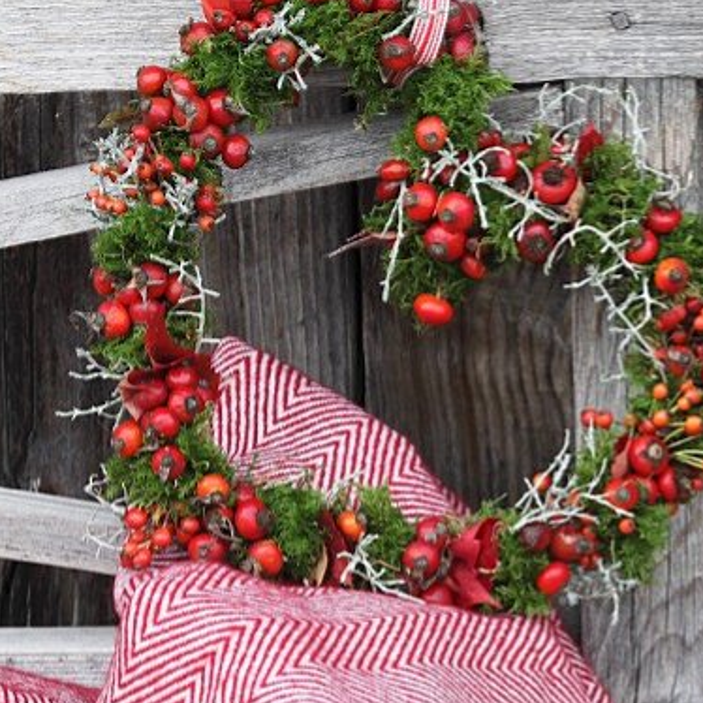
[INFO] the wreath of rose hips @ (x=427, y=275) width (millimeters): 296
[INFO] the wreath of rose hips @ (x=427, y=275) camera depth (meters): 1.339
